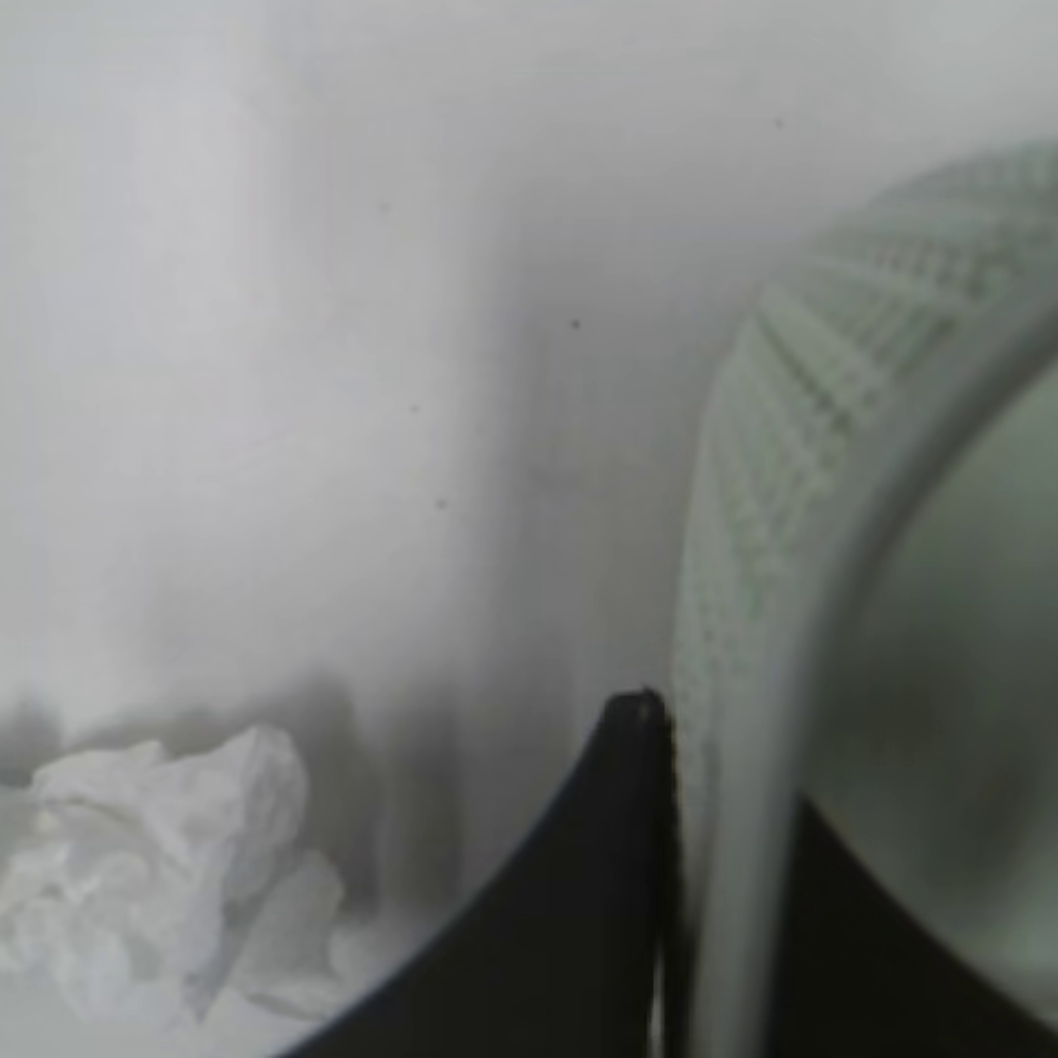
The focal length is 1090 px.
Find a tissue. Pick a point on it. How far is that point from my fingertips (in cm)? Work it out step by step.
Where the fingertips would meet: pixel (680, 788), depth ≈ 12.0 cm
Tissue: pixel (147, 879), depth ≈ 14.2 cm
Ahead = object depth - fingertip depth = 14.2 - 12.0 = 2.2 cm
Right of the fingertips ≈ -6.8 cm
Down from the fingertips ≈ 1.7 cm
Total distance = sqrt(ahead^2 + right^2 + down^2) = sqrt(2.2^2 + (-6.8)^2 + 1.7^2) = 7.3 cm
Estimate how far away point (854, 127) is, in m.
0.149
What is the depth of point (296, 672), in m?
0.156
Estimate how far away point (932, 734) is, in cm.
15.9
